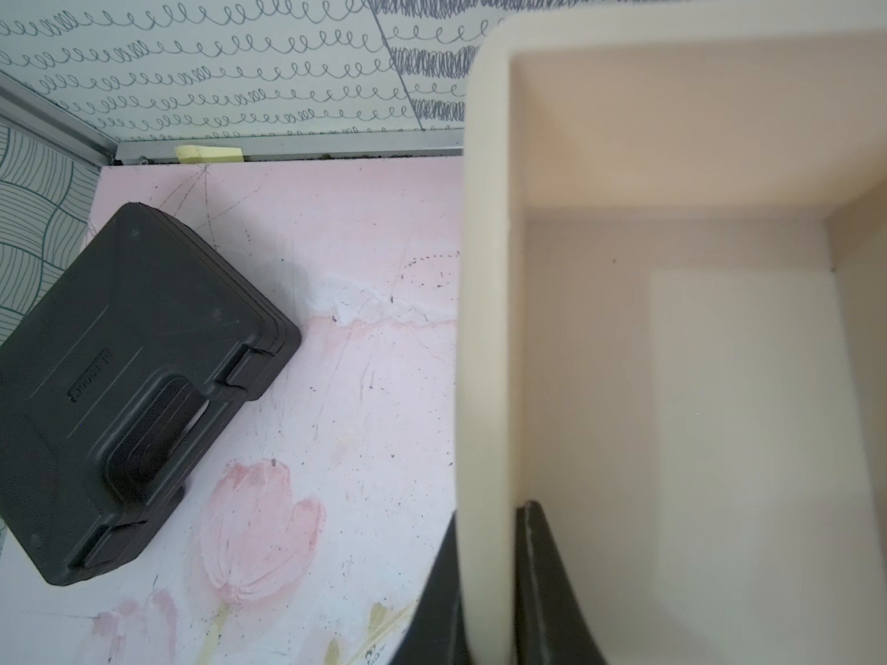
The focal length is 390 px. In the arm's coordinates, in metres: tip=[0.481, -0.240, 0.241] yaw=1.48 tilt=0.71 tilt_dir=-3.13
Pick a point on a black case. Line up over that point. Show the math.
Black case: pixel (153, 339)
Going straight down, the gripper lands at: (495, 530)
Error right in the image ~ -0.286 m
Error up in the image ~ 0.078 m
Image right, in the arm's axes = (cos(yaw), sin(yaw)) = (cos(1.48), sin(1.48)) = (0.091, 0.996)
Image up, in the arm's axes = (-sin(yaw), cos(yaw)) = (-0.996, 0.091)
Move = error right * image right + error up * image up = -0.286 * (0.091, 0.996) + 0.078 * (-0.996, 0.091) = (-0.104, -0.278) m
Goal = tip + move = (0.481, -0.240) + (-0.104, -0.278) = (0.377, -0.518) m
Length of the move = sqrt((-0.104)**2 + (-0.278)**2) = 0.297 m
Lined up already (within 0.02 m)? 0.297 >= 0.02, so no
